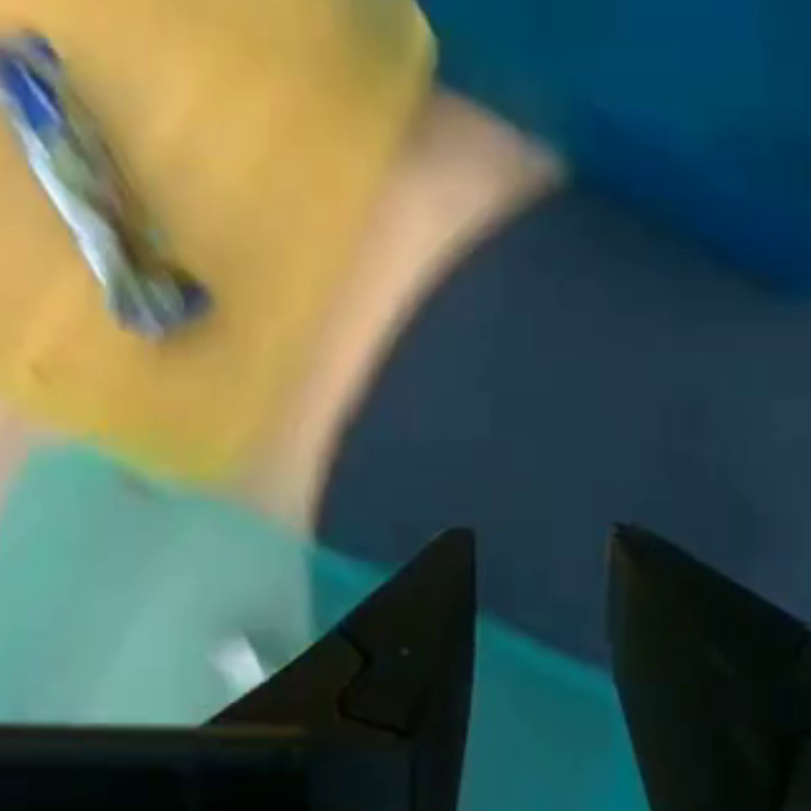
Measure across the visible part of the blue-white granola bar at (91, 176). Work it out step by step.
Actual size ≈ 3.0 cm
Edge pixels: (50, 203), (116, 161)
Apparent size = √((116 − 50)² + (203 − 161)²) = 78 px
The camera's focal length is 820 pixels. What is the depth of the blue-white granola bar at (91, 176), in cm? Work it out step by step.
Depth = focal length × actual size / apparent size = 820 × 3.0 / 78 = 31.5 cm
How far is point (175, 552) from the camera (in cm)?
32.7
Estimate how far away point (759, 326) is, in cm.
35.7
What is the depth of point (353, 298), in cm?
34.1
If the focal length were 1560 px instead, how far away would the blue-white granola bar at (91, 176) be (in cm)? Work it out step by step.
Depth = focal length × actual size / apparent size = 1560 × 3.0 / 78 = 60.0 cm
